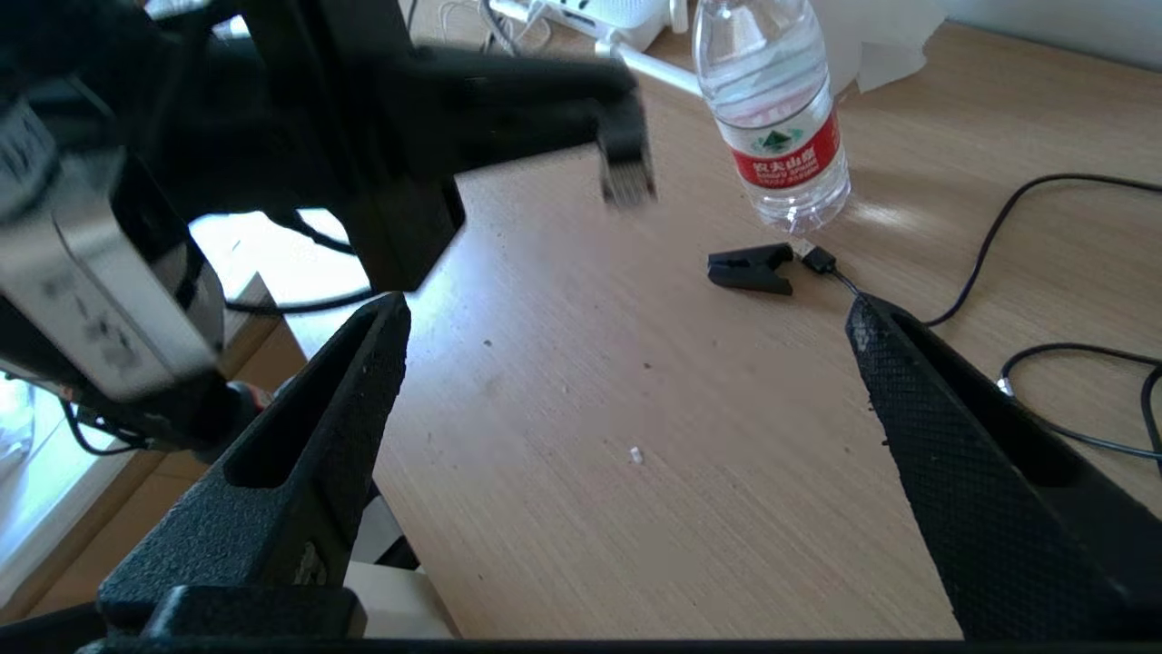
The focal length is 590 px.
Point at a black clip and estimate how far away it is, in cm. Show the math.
Position in the image: (740, 269)
Endpoints: (708, 265), (777, 268)
Size in pixels = √((777 - 708)² + (268 - 265)²) = 69 px
Real size ≈ 4.5 cm
Depth = focal length × real size / size in pixels = 590 × 4.5 / 69 = 38.5 cm
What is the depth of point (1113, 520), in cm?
6.7
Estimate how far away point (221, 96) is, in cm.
16.5
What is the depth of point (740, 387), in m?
0.383
